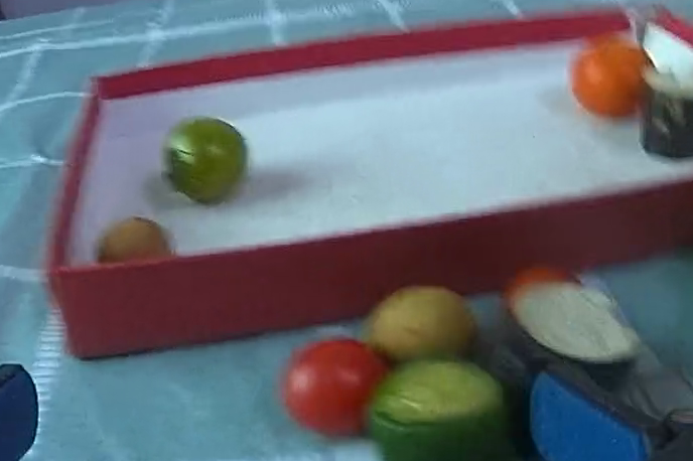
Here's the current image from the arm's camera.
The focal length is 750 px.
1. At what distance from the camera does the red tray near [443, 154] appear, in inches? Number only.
13.2
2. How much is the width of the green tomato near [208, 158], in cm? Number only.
3.4
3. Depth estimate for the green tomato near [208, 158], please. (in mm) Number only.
301
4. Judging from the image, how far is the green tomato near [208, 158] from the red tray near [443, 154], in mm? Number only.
108
